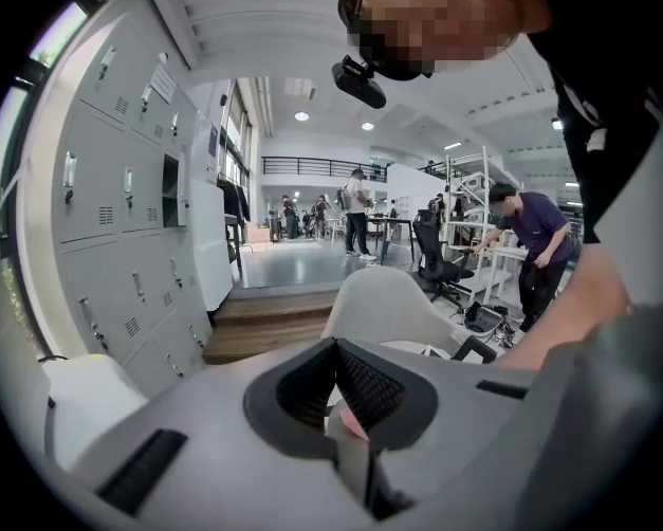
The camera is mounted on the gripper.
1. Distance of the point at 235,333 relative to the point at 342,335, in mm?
1075 mm
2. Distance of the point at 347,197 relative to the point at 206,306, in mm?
2448 mm
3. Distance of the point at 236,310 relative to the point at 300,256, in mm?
1756 mm
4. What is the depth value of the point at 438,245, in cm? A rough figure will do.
144 cm
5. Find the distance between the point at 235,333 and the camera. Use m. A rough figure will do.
1.09 m
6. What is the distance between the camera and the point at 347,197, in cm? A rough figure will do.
255 cm
